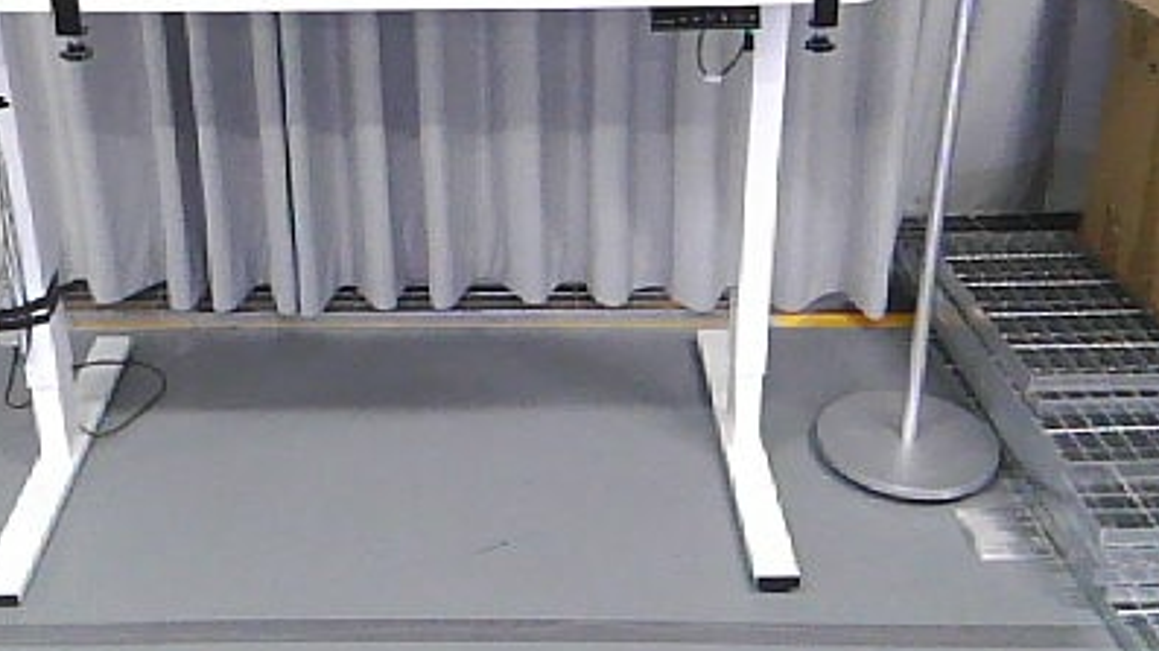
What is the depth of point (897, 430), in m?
2.18
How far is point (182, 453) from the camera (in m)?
2.23
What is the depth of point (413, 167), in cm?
254.9
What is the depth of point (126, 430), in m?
2.33
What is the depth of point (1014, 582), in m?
2.01
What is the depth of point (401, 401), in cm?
233.4
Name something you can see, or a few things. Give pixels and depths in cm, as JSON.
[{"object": "white standing desk", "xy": [59, 363], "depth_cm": 216.3}]
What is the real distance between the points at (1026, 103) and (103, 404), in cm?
171.4
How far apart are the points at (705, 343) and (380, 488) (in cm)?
65.6
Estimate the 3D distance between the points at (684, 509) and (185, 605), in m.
0.74
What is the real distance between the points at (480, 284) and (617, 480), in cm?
53.0
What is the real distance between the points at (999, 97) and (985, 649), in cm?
112.0
